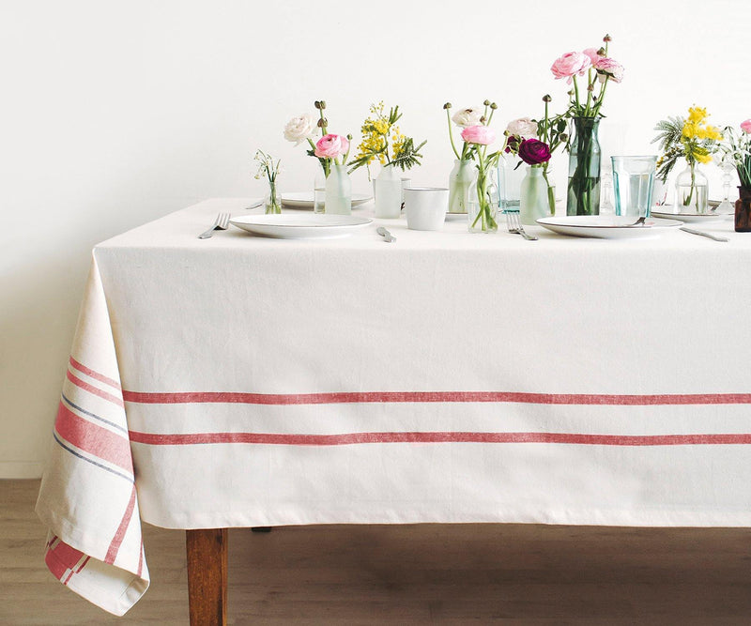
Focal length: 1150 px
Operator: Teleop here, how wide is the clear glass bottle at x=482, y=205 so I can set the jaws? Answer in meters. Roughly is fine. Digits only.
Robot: 0.05
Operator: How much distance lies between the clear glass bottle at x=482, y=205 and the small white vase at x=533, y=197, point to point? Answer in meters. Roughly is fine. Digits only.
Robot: 0.20
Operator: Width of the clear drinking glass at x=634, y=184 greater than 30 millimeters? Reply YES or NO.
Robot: YES
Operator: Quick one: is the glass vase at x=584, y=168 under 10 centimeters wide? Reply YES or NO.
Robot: YES
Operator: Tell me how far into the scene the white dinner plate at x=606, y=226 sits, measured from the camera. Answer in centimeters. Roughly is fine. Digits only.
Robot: 197
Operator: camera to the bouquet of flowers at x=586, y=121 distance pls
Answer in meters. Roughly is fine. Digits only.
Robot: 2.23
